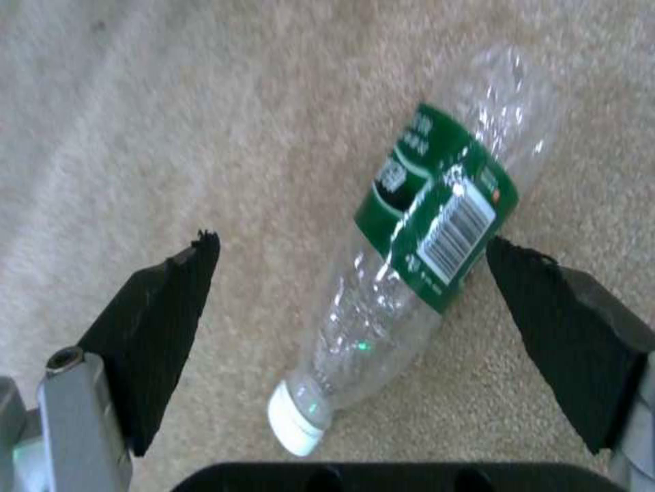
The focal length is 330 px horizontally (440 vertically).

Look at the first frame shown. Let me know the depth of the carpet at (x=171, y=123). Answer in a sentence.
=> Measured from the camera, the carpet at (x=171, y=123) is 28.7 cm away.
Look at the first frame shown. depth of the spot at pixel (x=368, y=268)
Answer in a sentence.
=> The estimated depth of the spot at pixel (x=368, y=268) from the camera is 15.6 cm.
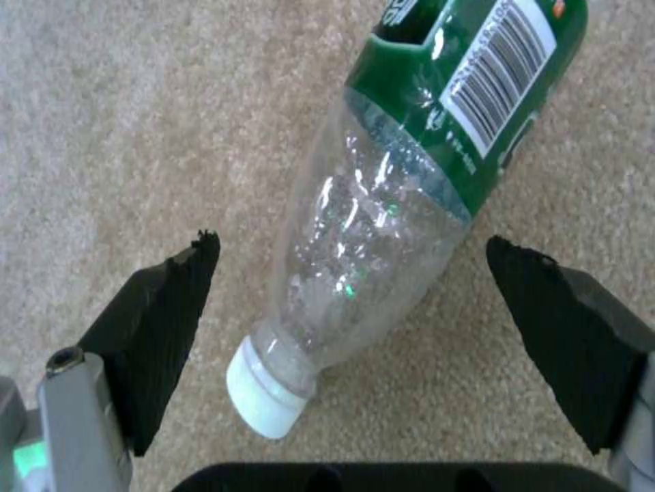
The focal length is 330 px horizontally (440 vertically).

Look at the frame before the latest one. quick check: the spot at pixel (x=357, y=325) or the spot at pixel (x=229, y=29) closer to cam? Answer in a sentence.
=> Of the spot at pixel (x=357, y=325) and the spot at pixel (x=229, y=29), the lower depth value goes to the spot at pixel (x=357, y=325).
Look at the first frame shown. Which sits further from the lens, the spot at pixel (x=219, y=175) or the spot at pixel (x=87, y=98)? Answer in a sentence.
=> Given the spot at pixel (x=87, y=98) and the spot at pixel (x=219, y=175), the farther one from the lens is the spot at pixel (x=87, y=98).
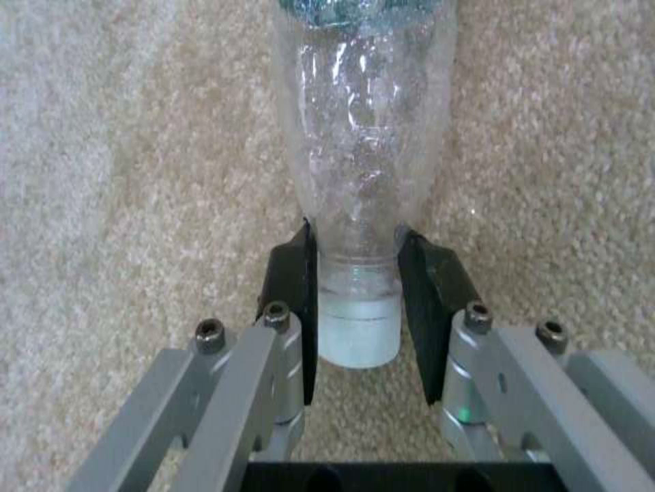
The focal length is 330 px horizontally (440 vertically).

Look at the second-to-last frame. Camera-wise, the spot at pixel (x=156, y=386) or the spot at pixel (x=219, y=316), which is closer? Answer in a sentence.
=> Of the spot at pixel (x=156, y=386) and the spot at pixel (x=219, y=316), nearest the camera position is the spot at pixel (x=156, y=386).
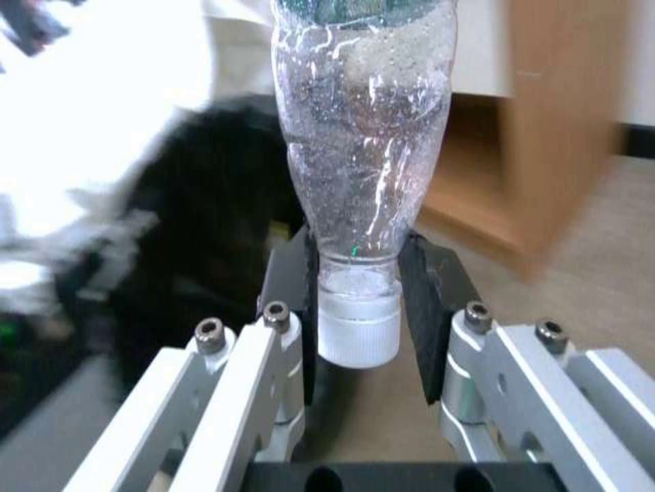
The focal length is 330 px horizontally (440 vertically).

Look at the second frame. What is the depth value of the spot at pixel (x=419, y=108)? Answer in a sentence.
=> By my estimate, the spot at pixel (x=419, y=108) is 9.8 cm from the camera.
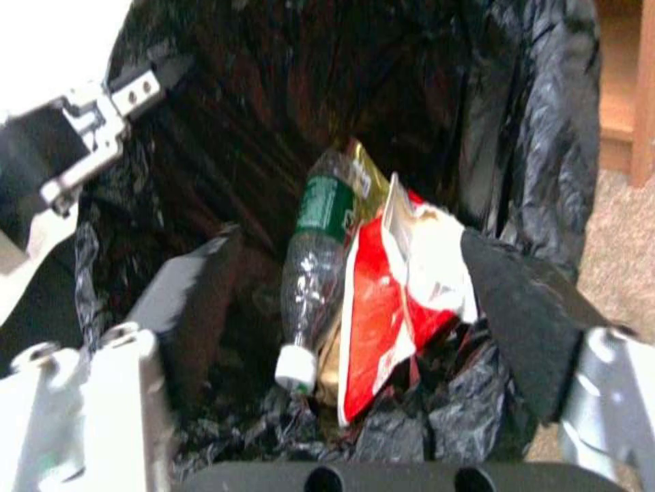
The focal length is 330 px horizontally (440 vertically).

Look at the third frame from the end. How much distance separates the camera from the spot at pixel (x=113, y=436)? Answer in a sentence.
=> The range from the camera to the spot at pixel (x=113, y=436) is 6.0 cm.
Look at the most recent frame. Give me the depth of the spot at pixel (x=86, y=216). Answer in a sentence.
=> Measured from the camera, the spot at pixel (x=86, y=216) is 22.5 cm away.
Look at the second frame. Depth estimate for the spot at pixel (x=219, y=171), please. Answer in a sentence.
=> The distance from the camera to the spot at pixel (x=219, y=171) is 17.9 cm.
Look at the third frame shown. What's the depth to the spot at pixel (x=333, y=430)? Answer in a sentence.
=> Relative to the camera, the spot at pixel (x=333, y=430) sits at a depth of 13.7 cm.
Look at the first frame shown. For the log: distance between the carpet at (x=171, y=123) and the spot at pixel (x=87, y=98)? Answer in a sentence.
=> The actual distance between the carpet at (x=171, y=123) and the spot at pixel (x=87, y=98) is close to 11.5 cm.
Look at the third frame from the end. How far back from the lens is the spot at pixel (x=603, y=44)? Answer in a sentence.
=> The spot at pixel (x=603, y=44) appears at a camera distance of 12.7 cm.
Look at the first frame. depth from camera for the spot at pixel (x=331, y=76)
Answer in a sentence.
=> From where the picture was taken, the spot at pixel (x=331, y=76) is about 24.4 cm away.
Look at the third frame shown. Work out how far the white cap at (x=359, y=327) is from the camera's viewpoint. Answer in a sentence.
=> Seen from the camera, the white cap at (x=359, y=327) lies at a depth of 11.7 cm.
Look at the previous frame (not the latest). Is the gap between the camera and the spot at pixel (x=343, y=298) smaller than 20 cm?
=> yes
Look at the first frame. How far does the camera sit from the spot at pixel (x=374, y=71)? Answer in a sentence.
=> The image puts the spot at pixel (x=374, y=71) at a depth of 23.3 cm.
